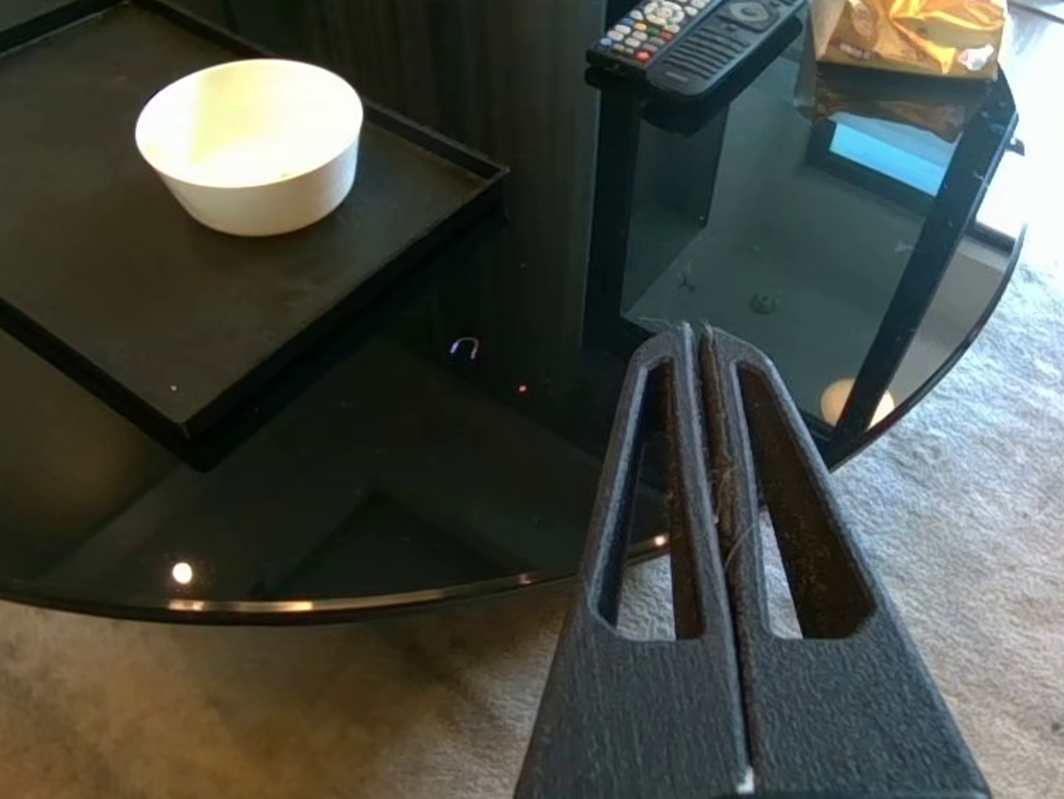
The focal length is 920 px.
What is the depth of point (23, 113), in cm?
56.6
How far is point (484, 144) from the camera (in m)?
0.586
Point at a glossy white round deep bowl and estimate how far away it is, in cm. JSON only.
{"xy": [250, 126], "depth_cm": 54.7}
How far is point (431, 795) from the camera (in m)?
0.754
